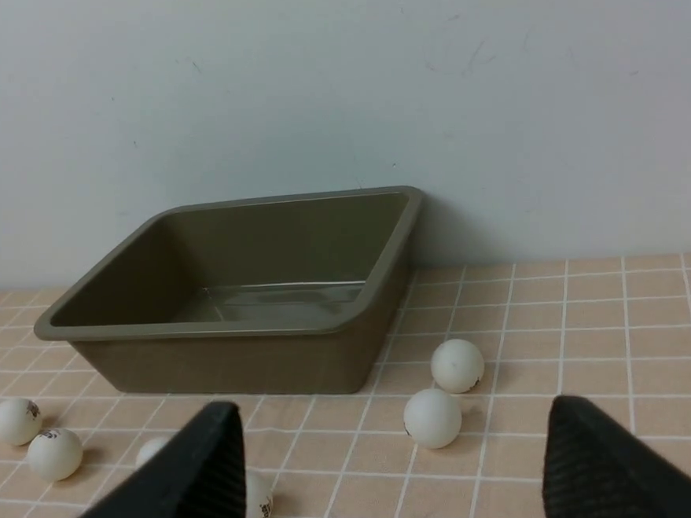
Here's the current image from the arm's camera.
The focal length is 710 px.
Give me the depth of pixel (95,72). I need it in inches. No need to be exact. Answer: 28 in
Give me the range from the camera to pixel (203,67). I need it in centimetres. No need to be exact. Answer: 67 cm
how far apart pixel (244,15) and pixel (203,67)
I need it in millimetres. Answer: 69 mm
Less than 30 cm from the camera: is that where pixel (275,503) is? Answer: No
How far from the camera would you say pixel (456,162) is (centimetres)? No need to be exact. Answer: 64 cm
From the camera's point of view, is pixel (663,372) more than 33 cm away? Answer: Yes
